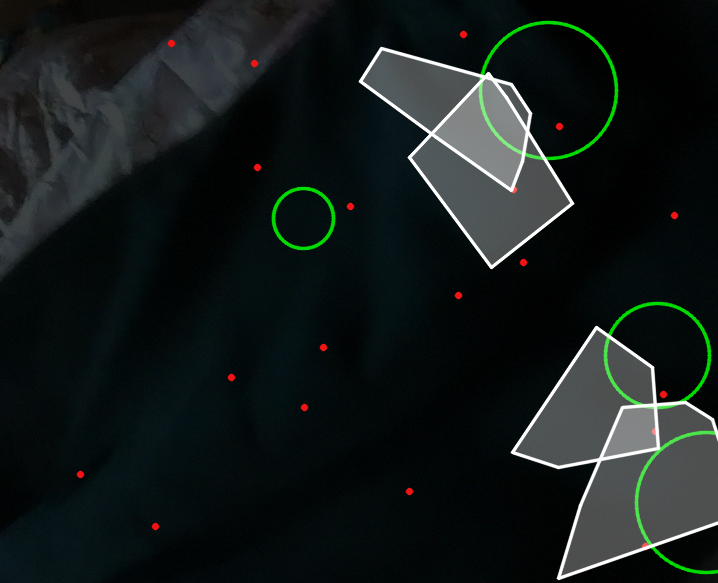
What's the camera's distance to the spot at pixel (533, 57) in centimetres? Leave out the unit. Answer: 11.2
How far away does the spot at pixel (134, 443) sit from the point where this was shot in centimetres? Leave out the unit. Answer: 16.7
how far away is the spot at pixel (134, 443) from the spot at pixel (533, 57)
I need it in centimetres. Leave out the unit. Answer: 14.6
